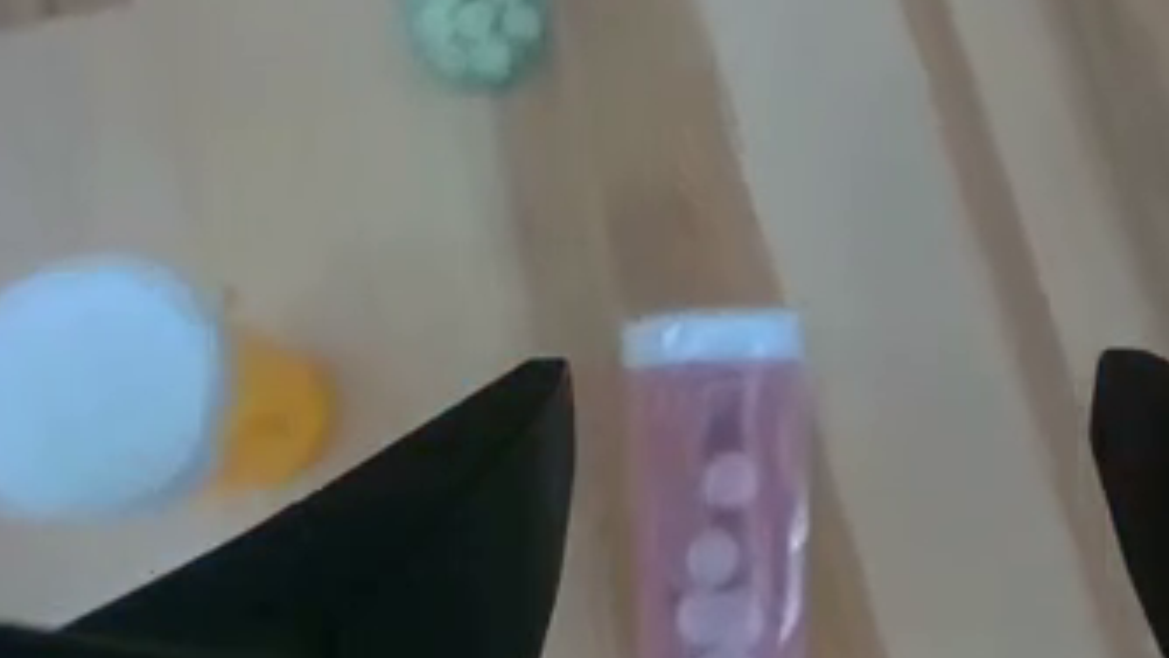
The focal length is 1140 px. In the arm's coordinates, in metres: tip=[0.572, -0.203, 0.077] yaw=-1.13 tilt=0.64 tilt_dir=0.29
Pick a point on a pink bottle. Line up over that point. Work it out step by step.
Pink bottle: at (719, 376)
Going straight down, the gripper lands at: (741, 456)
Error right in the picture ≈ -0.005 m
Error up in the picture ≈ 0.010 m
Picture right, in the arm's axes = (cos(yaw), sin(yaw)) = (cos(-1.13), sin(-1.13)) = (0.427, -0.904)
Picture up, in the arm's axes = (-sin(yaw), cos(yaw)) = (0.904, 0.427)
Move = error right × picture right + error up × picture up = -0.005 × (0.427, -0.904) + 0.010 × (0.904, 0.427) = (0.007, 0.009) m
Target = tip + move = (0.572, -0.203) + (0.007, 0.009) = (0.579, -0.194) m
Length of the move = √(0.007² + 0.009²) = 0.011 m
Lined up before moving (within 0.02 m)? 0.011 < 0.02, so yes
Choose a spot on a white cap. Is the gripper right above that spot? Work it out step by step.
White cap: at (89, 383)
Going straight down, the gripper lands at: (741, 456)
Error right in the picture ≈ -0.073 m
Error up in the picture ≈ 0.002 m
Picture right, in the arm's axes = (cos(yaw), sin(yaw)) = (cos(-1.13), sin(-1.13)) = (0.427, -0.904)
Picture up, in the arm's axes = (-sin(yaw), cos(yaw)) = (0.904, 0.427)
Move = error right × picture right + error up × picture up = -0.073 × (0.427, -0.904) + 0.002 × (0.904, 0.427) = (-0.029, 0.067) m
Target = tip + move = (0.572, -0.203) + (-0.029, 0.067) = (0.543, -0.136) m
Length of the move = √((-0.029)² + 0.067²) = 0.073 m
Lined up (within 0.02 m)? 0.073 ≥ 0.02, so no
